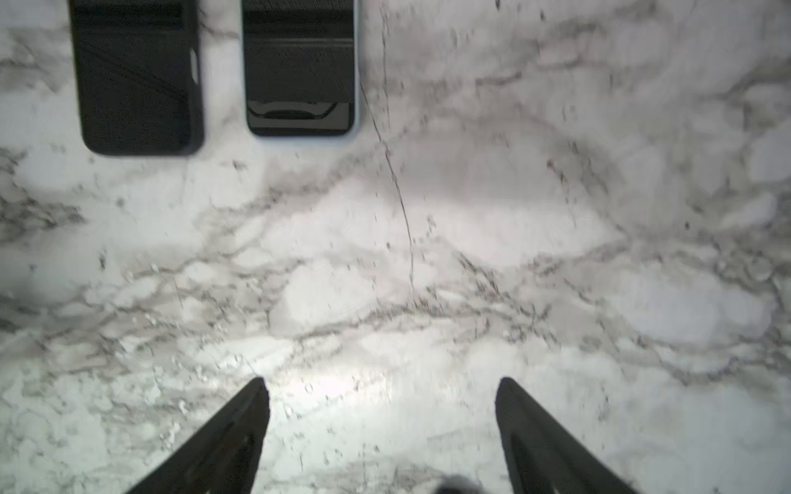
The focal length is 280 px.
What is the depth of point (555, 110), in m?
0.185
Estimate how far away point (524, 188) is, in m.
0.189
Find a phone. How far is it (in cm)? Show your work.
Pixel: (136, 38)
Edge pixels: (76, 79), (199, 73)
Size in pixels = √((199 − 76)² + (79 − 73)²) = 123 px
True size ≈ 7.8 cm
Distance from the camera = focal length × true size / size in pixels = 280 × 7.8 / 123 = 17.8 cm
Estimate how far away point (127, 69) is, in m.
0.173
